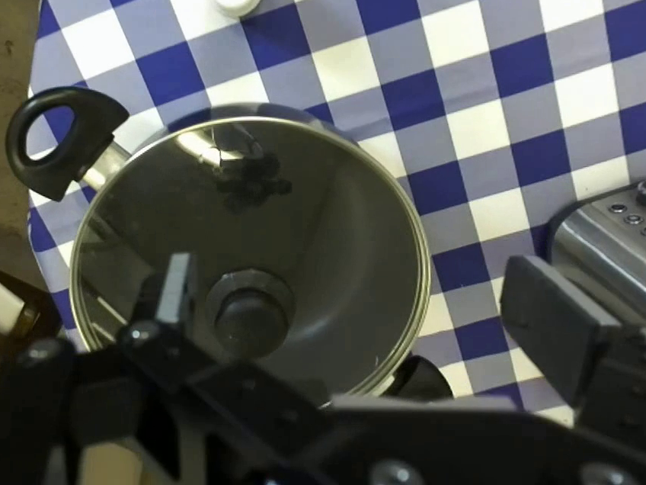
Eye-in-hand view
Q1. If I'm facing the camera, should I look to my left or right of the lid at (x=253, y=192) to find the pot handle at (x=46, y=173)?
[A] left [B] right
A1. [B] right

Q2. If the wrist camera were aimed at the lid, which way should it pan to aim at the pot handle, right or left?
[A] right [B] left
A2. [B] left

